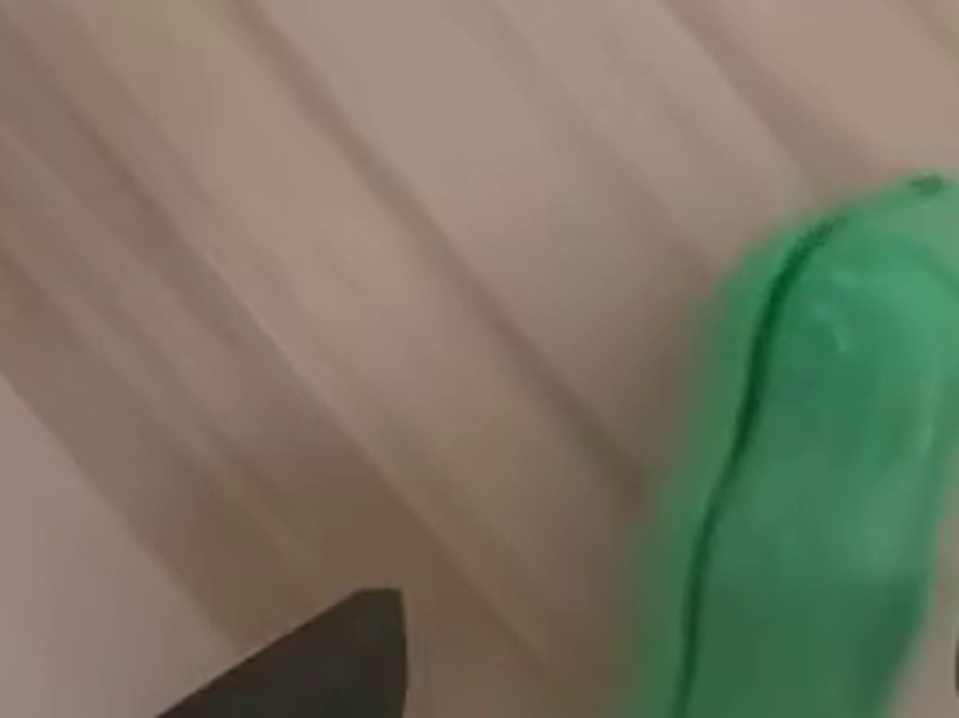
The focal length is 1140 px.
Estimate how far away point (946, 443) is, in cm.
11.6
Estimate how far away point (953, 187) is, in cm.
13.3
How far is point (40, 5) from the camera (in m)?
0.133
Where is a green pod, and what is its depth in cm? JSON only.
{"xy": [806, 572], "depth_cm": 11.3}
